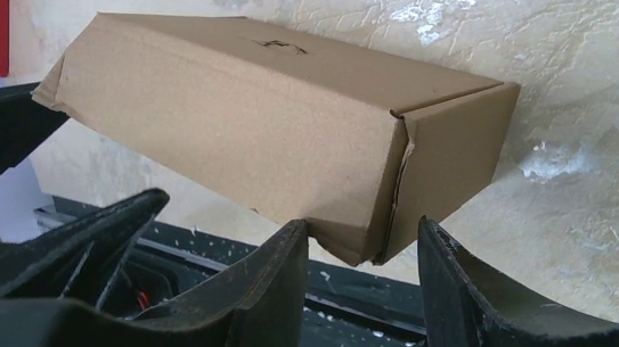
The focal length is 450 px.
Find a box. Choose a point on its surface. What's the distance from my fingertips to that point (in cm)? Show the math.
Where the fingertips would meet: pixel (362, 228), depth ≈ 14.9 cm
Box: pixel (347, 138), depth ≈ 13.7 cm
Forward = object depth - fingertip depth = 13.7 - 14.9 = -1.2 cm
Right of the fingertips ≈ -0.5 cm
Down from the fingertips ≈ -2.9 cm
Straight-line distance = √(forward² + right² + down²) = √((-1.2)² + (-0.5)² + (-2.9)²) = 3.2 cm
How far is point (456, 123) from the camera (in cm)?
15.3
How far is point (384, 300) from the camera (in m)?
0.28
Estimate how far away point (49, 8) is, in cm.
45.6
